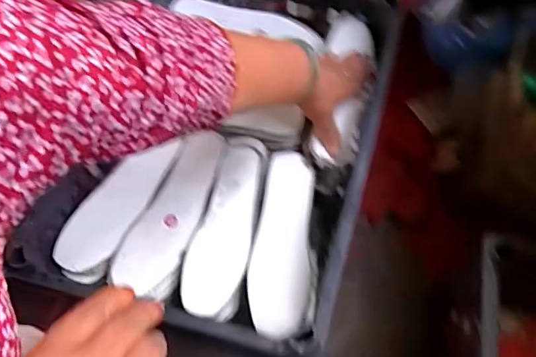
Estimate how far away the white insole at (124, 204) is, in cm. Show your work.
Endpoints: (172, 140), (80, 272)
True span ≈ 19.9 cm
Span in pixels = √((172 − 80)² + (272 − 140)²) = 161 px
Focal length ≈ 460 px
Depth = focal length × true span ÷ span in pixels = 460 × 19.9 ÷ 161 = 56.9 cm
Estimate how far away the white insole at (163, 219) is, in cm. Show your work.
Endpoints: (202, 131), (137, 296)
True span ≈ 22.2 cm
Span in pixels = √((202 − 137)² + (296 − 131)²) = 177 px
Depth = focal length × true span ÷ span in pixels = 460 × 22.2 ÷ 177 = 57.7 cm
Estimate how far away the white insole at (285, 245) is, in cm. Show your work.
Endpoints: (282, 151), (278, 339)
True span ≈ 22.3 cm
Span in pixels = √((282 − 278)² + (339 − 151)²) = 188 px
Depth = focal length × true span ÷ span in pixels = 460 × 22.3 ÷ 188 = 54.6 cm
